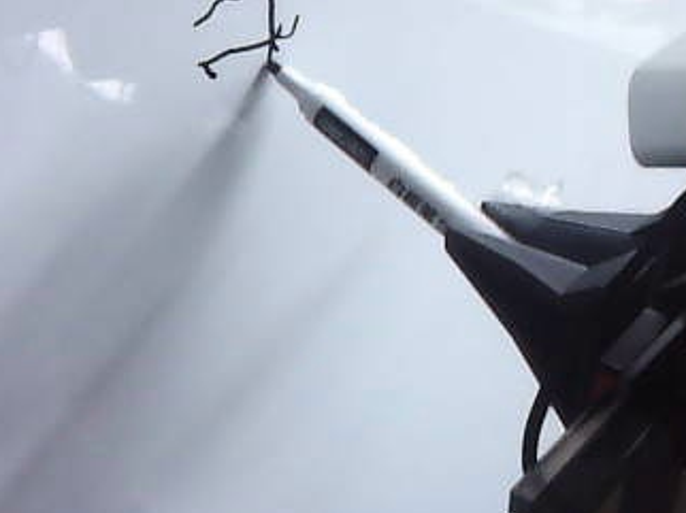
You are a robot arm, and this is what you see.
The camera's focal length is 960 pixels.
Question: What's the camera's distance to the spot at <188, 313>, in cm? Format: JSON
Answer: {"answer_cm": 38.6}

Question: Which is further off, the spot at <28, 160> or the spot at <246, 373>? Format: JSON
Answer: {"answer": "spot at <246, 373>"}

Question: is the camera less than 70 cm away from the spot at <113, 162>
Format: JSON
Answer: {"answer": true}

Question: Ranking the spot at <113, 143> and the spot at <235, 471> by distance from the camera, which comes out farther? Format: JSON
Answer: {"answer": "spot at <235, 471>"}

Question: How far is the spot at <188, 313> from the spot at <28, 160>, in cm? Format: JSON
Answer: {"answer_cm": 9.2}

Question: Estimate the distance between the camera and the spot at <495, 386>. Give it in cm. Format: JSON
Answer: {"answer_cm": 54.0}

